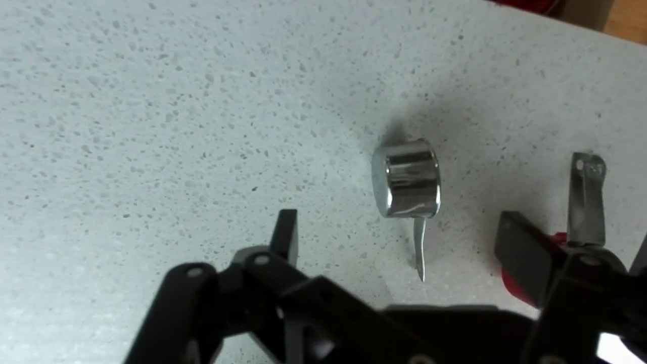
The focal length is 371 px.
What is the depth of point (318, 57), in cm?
23.3
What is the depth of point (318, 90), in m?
0.240
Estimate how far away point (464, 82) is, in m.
0.261
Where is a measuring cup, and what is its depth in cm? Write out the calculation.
Position in the image: (408, 180)
Edges: (380, 214), (439, 207)
Span in pixels = √((439 - 380)² + (214 - 207)²) = 59 px
Real span ≈ 3.8 cm
Depth = focal length · real span / span in pixels = 371 · 3.8 / 59 = 23.9 cm
